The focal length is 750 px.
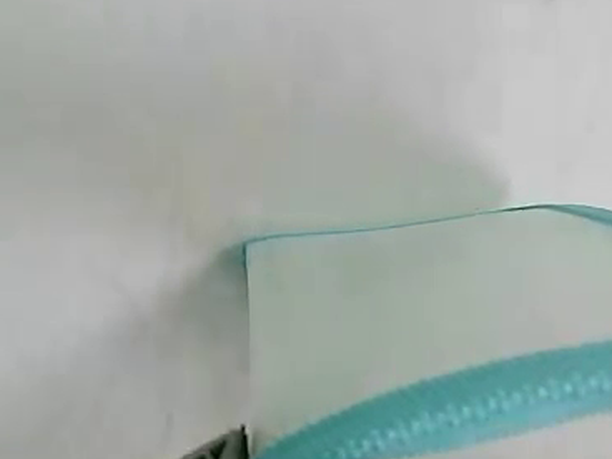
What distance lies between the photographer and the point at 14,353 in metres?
0.278

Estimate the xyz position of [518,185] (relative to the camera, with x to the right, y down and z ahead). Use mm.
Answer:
(85, -17, 305)

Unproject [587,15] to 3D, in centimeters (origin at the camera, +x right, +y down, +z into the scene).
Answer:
(11.4, -8.6, 31.8)

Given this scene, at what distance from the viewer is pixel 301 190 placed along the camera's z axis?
298 millimetres

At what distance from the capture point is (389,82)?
1.008 ft

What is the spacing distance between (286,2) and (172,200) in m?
0.092

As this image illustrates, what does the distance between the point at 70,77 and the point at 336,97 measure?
0.104 meters

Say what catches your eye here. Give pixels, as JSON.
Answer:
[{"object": "pouch", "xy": [423, 303]}]

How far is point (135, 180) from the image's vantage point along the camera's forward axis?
29.3 centimetres

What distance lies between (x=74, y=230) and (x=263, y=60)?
0.327 ft

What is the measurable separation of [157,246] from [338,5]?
0.395 feet

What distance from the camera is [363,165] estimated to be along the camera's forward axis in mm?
301

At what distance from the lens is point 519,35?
31.4 centimetres

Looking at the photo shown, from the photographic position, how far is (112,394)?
0.914ft

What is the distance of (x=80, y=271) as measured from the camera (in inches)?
11.23
